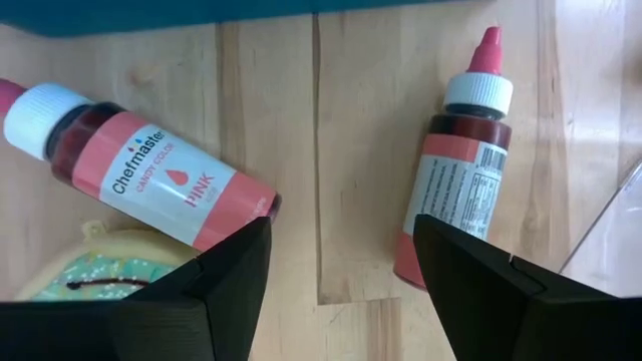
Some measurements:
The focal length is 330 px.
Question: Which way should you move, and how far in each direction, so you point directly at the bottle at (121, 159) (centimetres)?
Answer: Left 7.7cm; up 2.3cm.

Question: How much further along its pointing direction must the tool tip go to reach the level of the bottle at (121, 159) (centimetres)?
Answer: 0.8cm.

